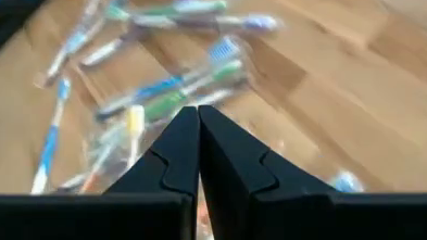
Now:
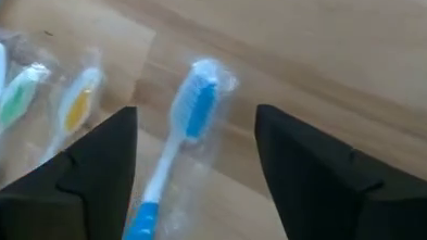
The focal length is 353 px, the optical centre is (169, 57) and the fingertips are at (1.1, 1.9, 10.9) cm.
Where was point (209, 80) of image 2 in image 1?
[348, 184]
